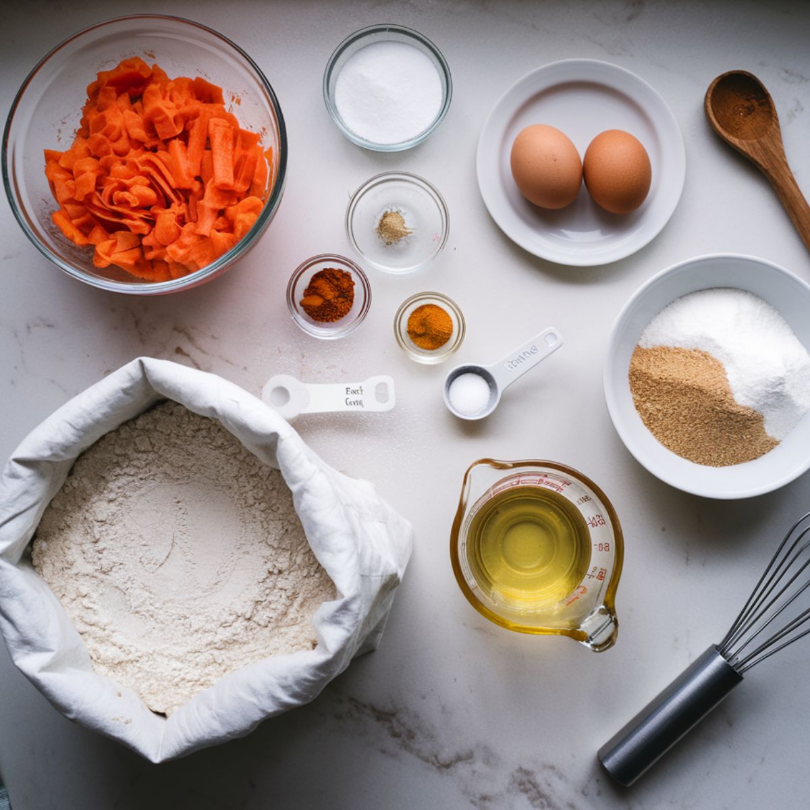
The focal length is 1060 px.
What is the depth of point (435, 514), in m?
0.756
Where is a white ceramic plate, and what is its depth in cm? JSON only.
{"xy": [582, 121], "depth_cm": 77.1}
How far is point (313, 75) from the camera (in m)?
0.770
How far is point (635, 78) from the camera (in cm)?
75.6
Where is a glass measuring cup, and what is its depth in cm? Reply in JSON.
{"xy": [539, 552], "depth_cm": 73.6}
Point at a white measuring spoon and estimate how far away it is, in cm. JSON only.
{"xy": [327, 395], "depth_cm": 74.3}
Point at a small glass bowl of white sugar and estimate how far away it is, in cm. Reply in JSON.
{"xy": [386, 86], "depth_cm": 76.2}
